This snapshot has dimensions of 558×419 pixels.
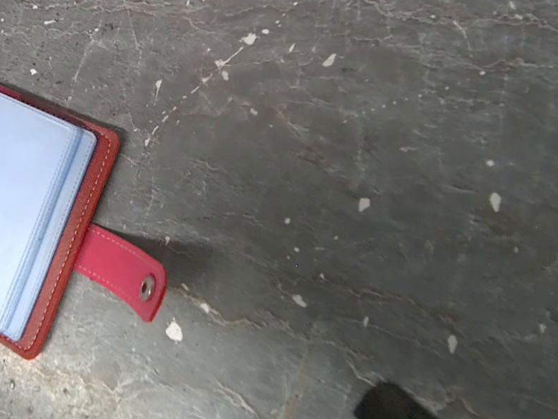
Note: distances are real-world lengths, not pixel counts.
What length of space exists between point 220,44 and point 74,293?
0.429 feet

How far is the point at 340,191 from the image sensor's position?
0.226 metres

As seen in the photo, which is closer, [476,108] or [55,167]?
[55,167]

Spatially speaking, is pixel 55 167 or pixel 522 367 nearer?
pixel 55 167

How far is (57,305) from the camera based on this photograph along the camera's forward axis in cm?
20.8

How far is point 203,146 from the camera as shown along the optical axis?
220 mm

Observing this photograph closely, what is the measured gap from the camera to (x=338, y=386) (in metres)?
0.223

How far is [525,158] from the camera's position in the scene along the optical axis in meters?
0.234

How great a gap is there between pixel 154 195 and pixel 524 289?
154mm

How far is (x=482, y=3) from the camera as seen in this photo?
0.770 ft

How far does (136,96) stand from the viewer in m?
0.217

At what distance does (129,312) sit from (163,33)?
0.411 feet

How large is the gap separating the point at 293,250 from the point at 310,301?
0.021 m

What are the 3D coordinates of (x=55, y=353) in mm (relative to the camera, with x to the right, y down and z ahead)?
(-102, 64, 210)

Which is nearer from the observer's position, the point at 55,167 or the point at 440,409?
the point at 55,167

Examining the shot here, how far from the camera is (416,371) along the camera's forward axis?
22.6cm

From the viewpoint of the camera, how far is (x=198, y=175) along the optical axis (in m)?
0.220

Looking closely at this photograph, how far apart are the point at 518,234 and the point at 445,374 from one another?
2.38 inches

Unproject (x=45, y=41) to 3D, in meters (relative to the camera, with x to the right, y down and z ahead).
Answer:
(-0.117, -0.079, 0.213)

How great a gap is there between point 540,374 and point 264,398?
105 mm

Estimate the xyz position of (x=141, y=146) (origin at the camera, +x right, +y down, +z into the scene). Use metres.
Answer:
(-0.065, -0.027, 0.217)
